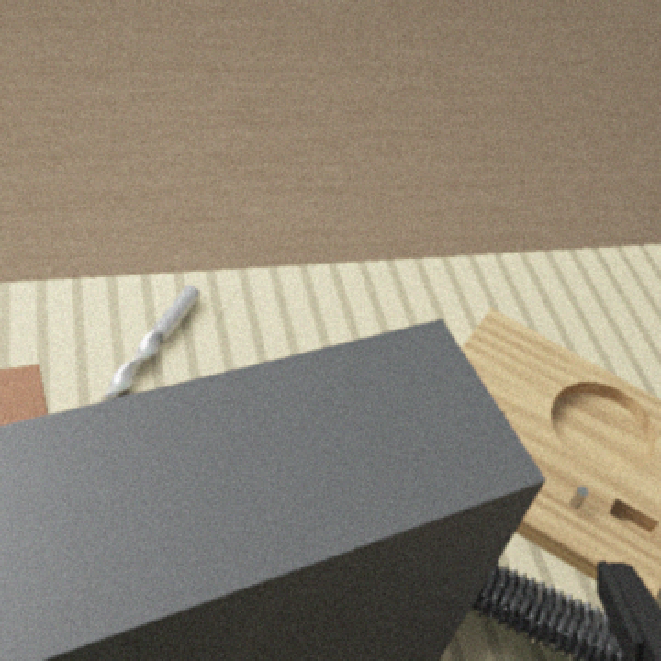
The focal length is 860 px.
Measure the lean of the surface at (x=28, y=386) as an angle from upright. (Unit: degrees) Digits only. 90
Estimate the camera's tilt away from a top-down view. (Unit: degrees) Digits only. 42
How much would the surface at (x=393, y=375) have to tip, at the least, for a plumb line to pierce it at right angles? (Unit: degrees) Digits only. 0
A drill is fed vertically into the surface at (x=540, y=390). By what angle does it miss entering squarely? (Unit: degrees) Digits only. 0
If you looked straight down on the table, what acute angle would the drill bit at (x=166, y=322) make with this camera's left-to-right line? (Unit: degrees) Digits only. 67
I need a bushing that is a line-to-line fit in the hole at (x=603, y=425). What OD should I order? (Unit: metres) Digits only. 0.04
